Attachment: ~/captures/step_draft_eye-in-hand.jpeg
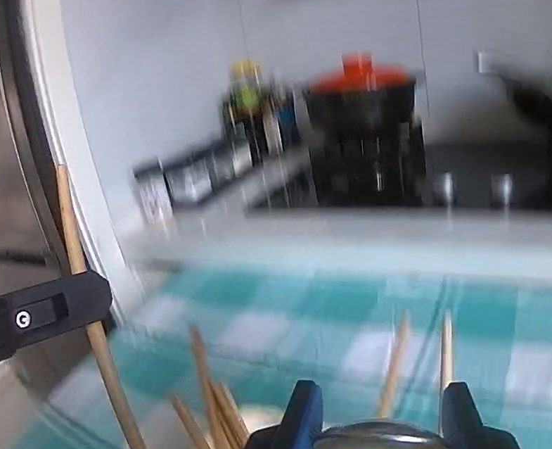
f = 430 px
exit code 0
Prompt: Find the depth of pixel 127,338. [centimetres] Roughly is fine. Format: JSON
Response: {"value_cm": 58}

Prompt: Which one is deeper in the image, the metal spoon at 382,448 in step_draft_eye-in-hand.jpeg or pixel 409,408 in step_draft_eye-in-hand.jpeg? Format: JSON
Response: {"value": "pixel 409,408 in step_draft_eye-in-hand.jpeg"}

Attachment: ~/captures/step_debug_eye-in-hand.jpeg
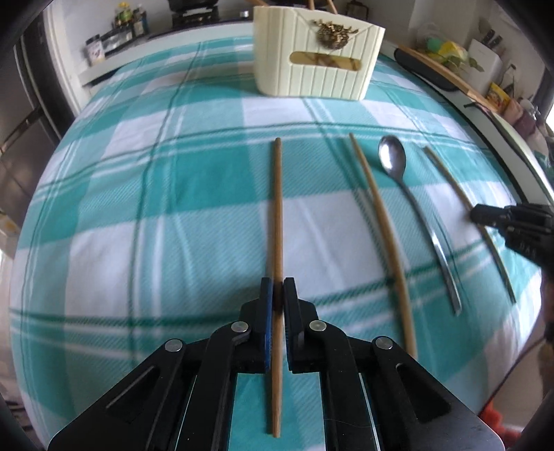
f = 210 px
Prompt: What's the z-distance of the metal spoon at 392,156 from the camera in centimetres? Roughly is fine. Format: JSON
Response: {"value_cm": 17}

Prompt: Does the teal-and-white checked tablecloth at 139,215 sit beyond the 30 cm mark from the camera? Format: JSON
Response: {"value": false}

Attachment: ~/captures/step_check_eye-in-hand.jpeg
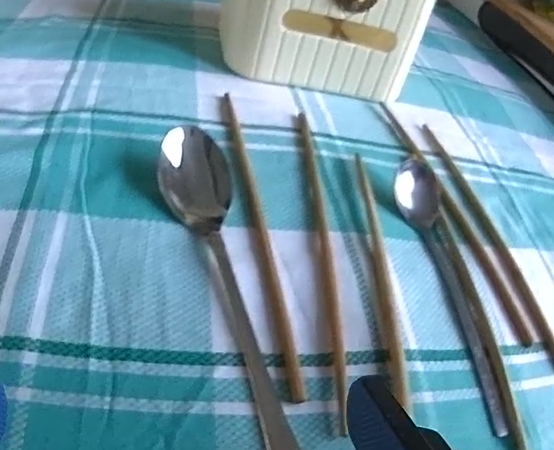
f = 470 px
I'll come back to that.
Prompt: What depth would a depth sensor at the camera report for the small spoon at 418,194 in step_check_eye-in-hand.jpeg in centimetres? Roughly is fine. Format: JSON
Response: {"value_cm": 29}

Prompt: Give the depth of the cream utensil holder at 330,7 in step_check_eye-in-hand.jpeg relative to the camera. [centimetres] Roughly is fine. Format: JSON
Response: {"value_cm": 33}

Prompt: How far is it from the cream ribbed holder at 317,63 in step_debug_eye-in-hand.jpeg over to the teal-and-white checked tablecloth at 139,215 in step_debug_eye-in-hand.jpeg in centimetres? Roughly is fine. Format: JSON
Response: {"value_cm": 26}

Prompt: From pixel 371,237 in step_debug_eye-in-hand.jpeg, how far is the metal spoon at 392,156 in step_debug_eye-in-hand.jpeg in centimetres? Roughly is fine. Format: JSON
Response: {"value_cm": 9}

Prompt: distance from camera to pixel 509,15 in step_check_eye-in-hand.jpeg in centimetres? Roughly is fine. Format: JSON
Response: {"value_cm": 67}

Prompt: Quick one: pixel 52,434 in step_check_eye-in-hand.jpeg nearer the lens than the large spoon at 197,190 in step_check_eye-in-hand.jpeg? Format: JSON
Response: {"value": true}

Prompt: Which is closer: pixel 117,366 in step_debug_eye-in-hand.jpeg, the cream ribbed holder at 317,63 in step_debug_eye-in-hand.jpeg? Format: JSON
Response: {"value": "pixel 117,366 in step_debug_eye-in-hand.jpeg"}

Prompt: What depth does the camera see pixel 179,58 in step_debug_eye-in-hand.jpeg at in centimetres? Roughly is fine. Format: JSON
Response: {"value_cm": 36}

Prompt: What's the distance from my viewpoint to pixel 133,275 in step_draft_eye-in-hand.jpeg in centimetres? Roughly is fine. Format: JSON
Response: {"value_cm": 83}

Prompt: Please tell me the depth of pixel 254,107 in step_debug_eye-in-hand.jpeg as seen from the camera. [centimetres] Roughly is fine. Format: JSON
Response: {"value_cm": 22}

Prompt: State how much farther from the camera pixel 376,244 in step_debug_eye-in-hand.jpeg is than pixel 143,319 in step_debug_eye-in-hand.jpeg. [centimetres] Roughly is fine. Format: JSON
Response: {"value_cm": 3}

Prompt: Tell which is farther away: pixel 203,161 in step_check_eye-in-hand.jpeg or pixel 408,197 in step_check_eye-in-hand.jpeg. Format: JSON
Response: {"value": "pixel 408,197 in step_check_eye-in-hand.jpeg"}

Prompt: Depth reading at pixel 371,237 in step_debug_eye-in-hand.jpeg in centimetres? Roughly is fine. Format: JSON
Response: {"value_cm": 15}

